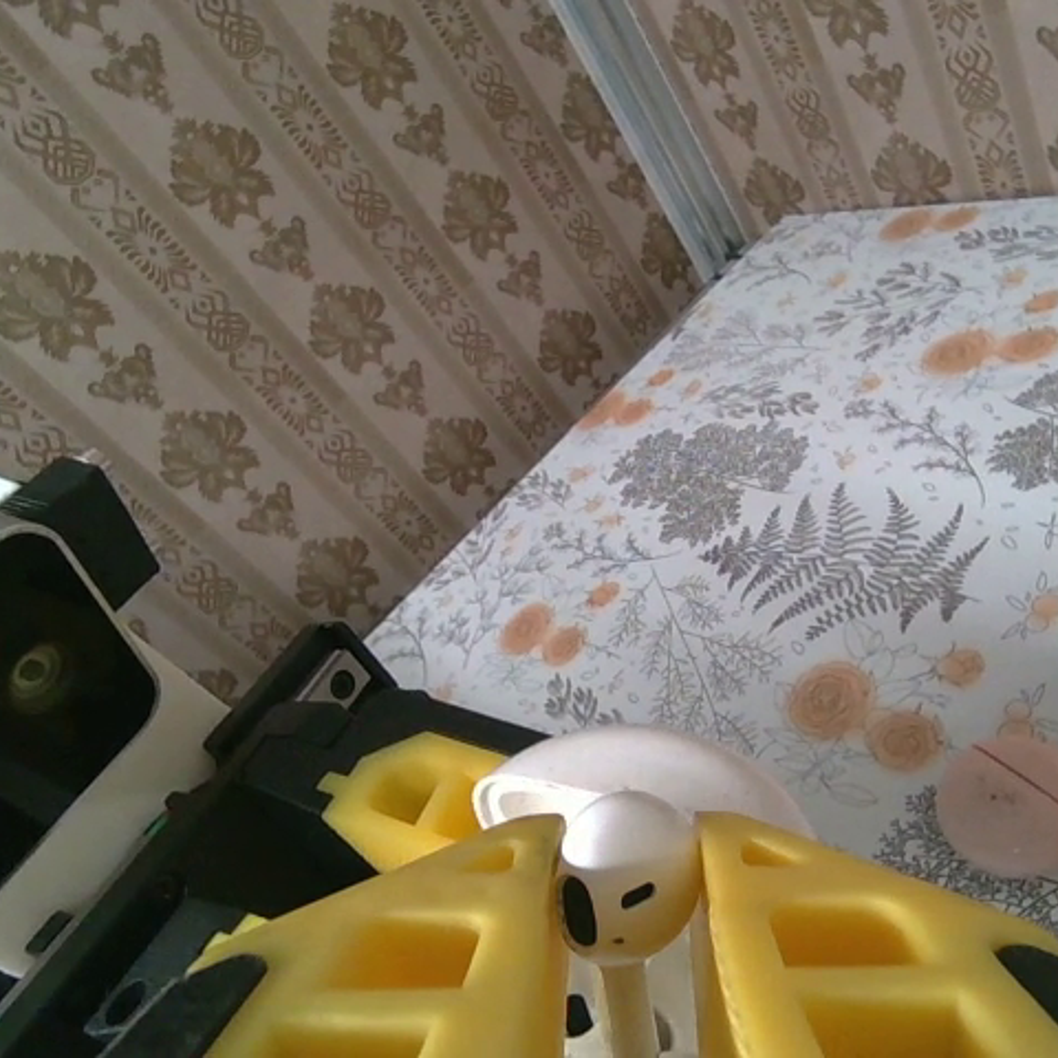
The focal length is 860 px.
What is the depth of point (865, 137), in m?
0.640
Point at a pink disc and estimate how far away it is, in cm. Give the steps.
Position in the image: (1015, 799)
Opposite edges: (1015, 739), (1015, 876)
Size in the image = 876 - 739 = 137 px
Real size ≈ 4.7 cm
Depth = focal length * real size / size in the image = 860 * 4.7 / 137 = 29.5 cm
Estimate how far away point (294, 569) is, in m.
0.676
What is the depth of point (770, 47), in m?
0.638
